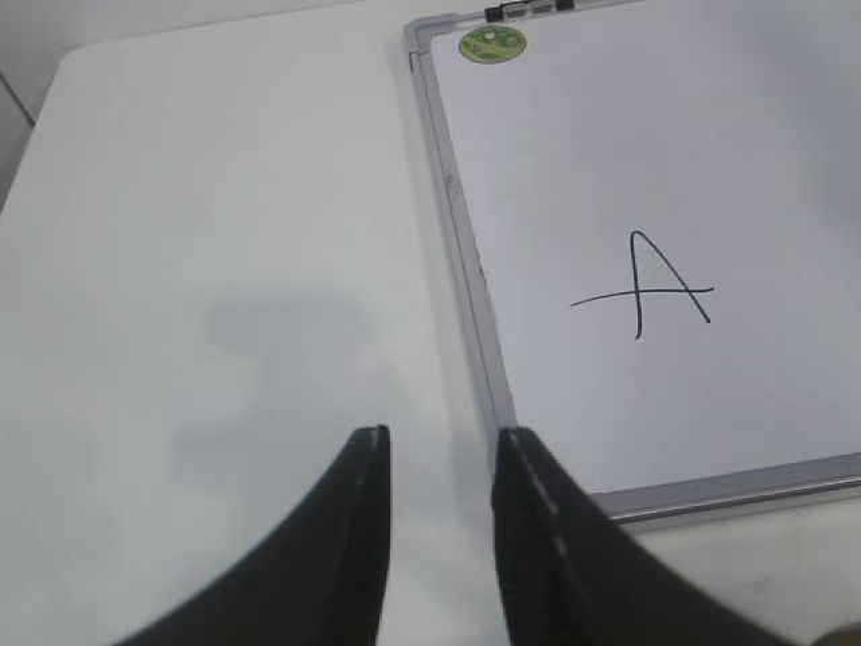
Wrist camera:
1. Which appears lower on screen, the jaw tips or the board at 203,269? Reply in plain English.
In the picture, the jaw tips appear lower than the board at 203,269.
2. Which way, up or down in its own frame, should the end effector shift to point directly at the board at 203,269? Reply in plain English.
It's down.
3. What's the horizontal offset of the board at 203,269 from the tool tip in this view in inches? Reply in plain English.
It's 5.9 inches left.
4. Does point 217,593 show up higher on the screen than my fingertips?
No.
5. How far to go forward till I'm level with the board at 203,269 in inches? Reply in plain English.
About 12.1 inches.
